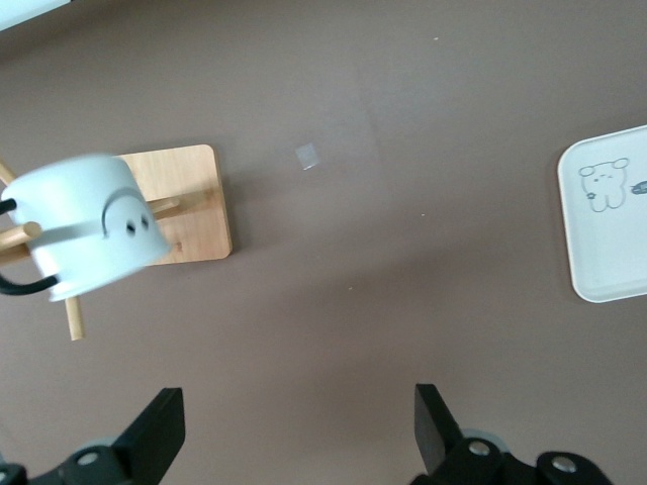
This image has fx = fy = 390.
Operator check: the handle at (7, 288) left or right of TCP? left
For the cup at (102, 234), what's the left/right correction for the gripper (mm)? left 151 millimetres
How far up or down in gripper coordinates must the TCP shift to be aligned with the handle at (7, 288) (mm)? up 25 millimetres
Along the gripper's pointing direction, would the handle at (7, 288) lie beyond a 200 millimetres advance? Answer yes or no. no
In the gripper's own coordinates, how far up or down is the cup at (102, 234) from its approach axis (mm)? up 61 millimetres
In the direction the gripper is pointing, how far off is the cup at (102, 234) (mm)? 121 millimetres
